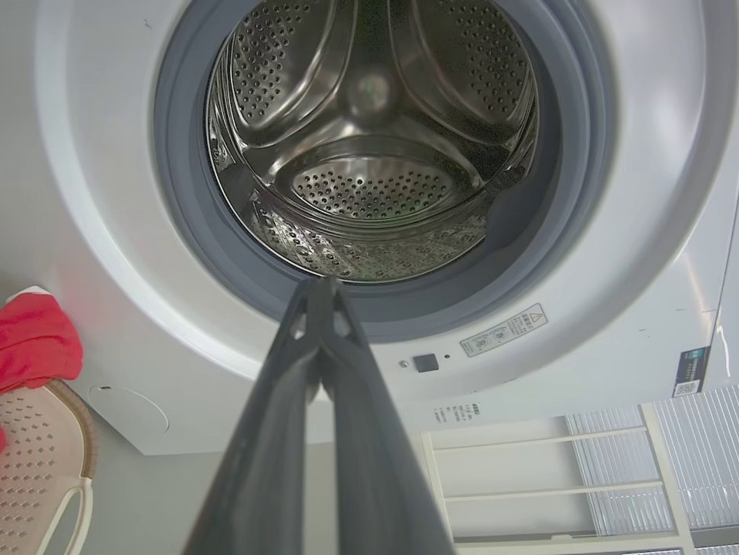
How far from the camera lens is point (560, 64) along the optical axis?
0.251m

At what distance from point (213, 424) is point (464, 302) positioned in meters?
0.354

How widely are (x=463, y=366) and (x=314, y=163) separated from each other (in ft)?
1.494

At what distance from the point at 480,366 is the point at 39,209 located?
44.9cm

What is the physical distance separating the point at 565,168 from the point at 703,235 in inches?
4.61

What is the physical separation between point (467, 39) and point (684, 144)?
39.7cm

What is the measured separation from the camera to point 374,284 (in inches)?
17.31

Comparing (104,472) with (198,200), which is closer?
(198,200)

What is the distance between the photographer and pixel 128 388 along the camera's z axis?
44.5 centimetres

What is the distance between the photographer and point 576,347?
14.45 inches

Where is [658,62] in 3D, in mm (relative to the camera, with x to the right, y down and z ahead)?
(183, -136, 248)

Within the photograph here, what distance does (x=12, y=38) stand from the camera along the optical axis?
0.225 m

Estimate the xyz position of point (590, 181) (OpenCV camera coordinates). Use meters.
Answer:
(0.163, -0.071, 0.295)

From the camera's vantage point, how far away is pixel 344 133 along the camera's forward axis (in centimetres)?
65.5

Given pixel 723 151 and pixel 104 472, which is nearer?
pixel 723 151

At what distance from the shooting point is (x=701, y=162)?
0.895 ft

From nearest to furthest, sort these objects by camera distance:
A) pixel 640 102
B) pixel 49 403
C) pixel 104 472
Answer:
pixel 640 102 < pixel 49 403 < pixel 104 472

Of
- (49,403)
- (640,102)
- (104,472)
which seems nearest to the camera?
(640,102)

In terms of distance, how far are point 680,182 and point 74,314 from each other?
56.2cm

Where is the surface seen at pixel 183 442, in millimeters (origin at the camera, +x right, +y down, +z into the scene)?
(-261, 234, 512)

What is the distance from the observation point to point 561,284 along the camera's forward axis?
350 mm

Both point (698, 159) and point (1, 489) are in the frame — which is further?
point (1, 489)

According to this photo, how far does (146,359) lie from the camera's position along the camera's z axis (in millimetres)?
412
